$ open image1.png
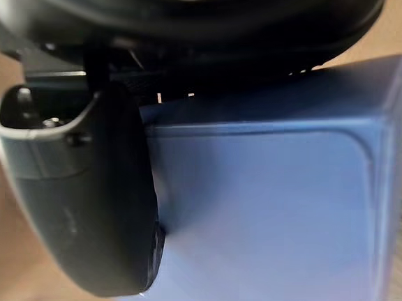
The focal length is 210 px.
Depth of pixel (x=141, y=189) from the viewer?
7.0 cm

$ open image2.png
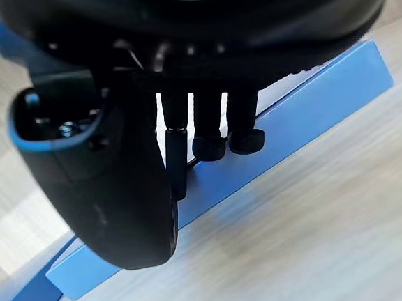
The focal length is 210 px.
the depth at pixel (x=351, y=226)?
8.6 cm

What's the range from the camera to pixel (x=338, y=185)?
11.0 cm

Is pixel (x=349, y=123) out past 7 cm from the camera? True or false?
True

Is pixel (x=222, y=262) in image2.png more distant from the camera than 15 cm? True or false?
False

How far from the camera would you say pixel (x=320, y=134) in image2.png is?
16.2 cm

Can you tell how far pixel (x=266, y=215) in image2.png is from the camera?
12.6 cm

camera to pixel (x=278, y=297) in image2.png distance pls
8.0 cm

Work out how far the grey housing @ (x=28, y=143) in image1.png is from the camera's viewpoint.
4.5 cm

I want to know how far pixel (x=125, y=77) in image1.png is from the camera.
7.1 cm

